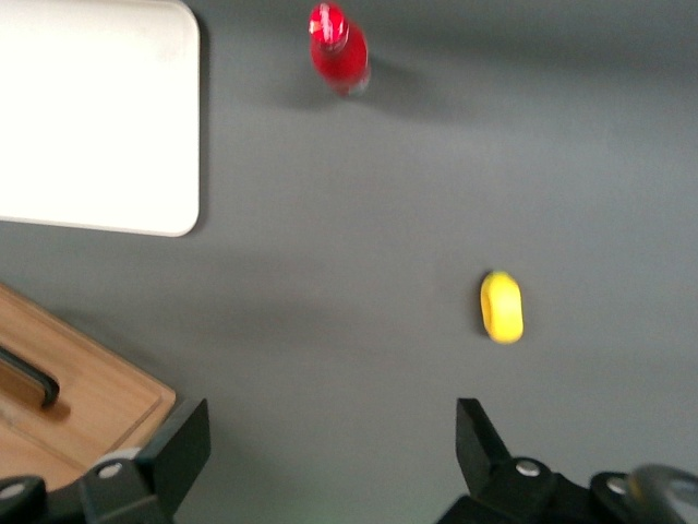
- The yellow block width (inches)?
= 1.8
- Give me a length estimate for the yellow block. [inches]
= 3.4
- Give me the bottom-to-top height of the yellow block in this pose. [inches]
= 2.1
